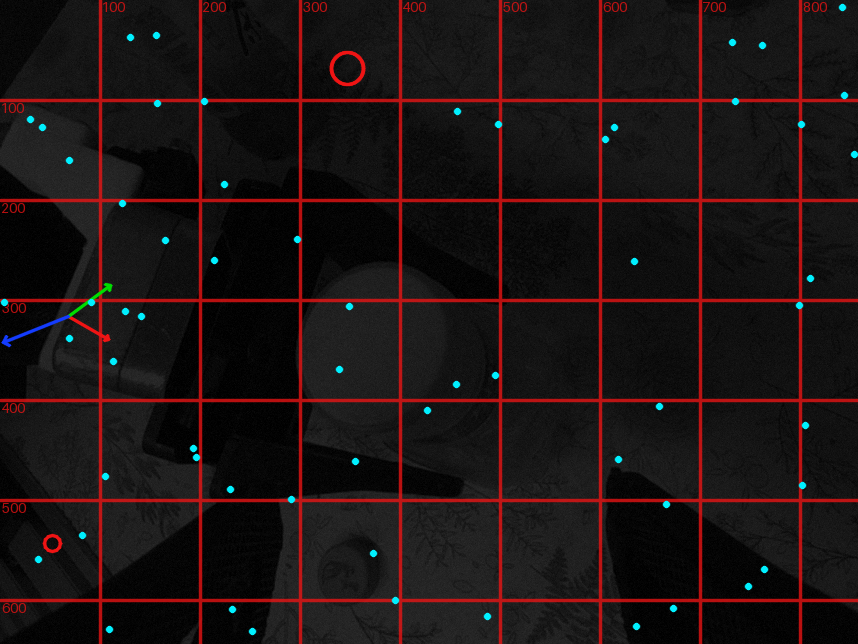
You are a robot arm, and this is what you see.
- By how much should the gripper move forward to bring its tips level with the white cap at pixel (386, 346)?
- 1.1 inches.
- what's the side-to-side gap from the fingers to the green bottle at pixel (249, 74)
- 4.2 inches to the left.
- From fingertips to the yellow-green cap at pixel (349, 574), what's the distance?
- 7.5 inches.
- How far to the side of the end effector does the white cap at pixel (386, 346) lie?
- 0.5 inches to the left.
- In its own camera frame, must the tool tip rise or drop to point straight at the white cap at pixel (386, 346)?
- Up.
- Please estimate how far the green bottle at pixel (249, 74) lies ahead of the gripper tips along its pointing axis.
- 9.9 inches.
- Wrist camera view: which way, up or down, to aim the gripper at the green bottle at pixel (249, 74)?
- Up.
